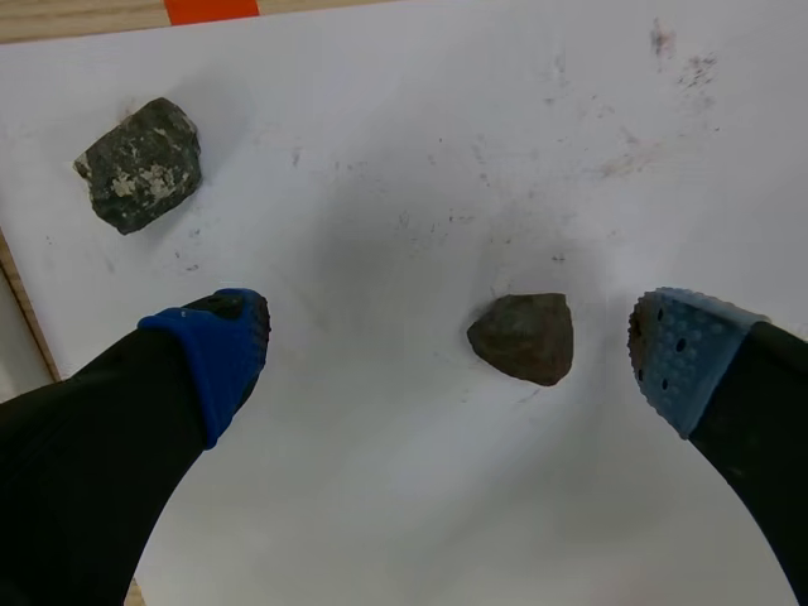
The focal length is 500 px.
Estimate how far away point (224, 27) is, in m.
0.11
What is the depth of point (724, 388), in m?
0.08
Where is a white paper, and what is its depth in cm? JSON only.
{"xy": [417, 506], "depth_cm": 16.0}
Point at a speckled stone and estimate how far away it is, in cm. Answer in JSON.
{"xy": [140, 166], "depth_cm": 10.3}
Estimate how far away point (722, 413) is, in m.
0.09
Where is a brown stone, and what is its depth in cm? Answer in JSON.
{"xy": [520, 338], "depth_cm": 11.1}
